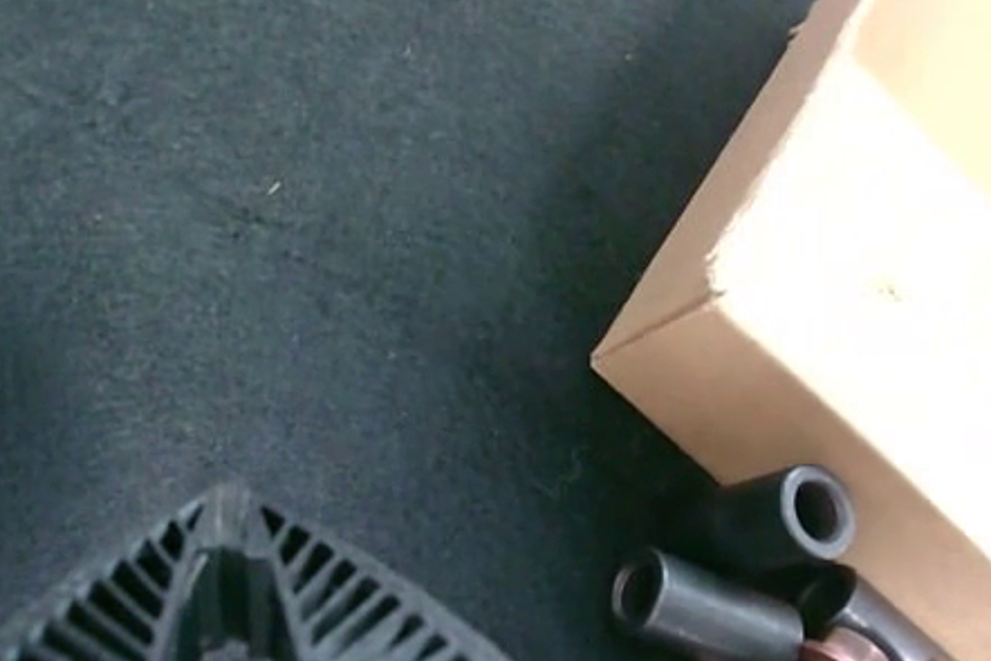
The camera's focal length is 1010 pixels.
The physical length of the sleeves at (x=705, y=612) comes to roughly four centimetres.
The sleeves at (x=705, y=612) sits eighteen centimetres from the camera.
